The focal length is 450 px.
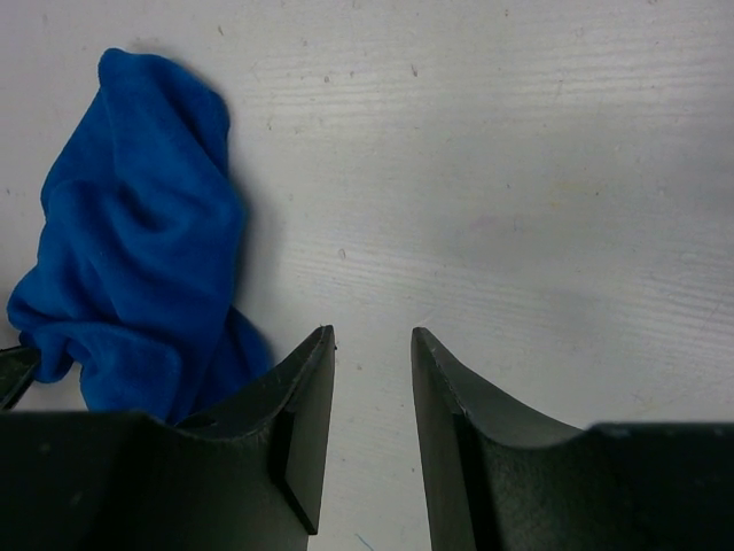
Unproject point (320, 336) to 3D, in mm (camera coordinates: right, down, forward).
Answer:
(-16, 16, 131)

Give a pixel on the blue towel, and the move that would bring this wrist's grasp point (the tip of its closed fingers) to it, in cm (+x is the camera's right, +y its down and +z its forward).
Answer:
(137, 264), offset (-12.4, -2.7, 8.6)

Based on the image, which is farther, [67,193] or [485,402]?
[67,193]

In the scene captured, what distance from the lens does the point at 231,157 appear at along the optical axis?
0.25m

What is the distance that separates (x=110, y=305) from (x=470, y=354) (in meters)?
0.20

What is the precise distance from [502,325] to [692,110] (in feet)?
0.37

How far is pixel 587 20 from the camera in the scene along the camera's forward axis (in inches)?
6.55

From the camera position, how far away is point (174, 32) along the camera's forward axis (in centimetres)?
23.8

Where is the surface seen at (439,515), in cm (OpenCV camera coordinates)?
(1.2, 4.5, 8.6)

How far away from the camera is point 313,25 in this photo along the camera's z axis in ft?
0.68

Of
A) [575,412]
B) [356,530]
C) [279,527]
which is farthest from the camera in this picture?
[356,530]

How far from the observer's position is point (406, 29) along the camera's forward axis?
0.19 metres

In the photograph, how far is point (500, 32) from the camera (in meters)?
0.18

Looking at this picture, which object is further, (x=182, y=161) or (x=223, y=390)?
(x=223, y=390)

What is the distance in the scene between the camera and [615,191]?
0.18m

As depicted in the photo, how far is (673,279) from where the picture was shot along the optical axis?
0.18 metres

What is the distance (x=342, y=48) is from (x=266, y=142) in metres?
0.06

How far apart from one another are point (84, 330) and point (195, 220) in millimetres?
84
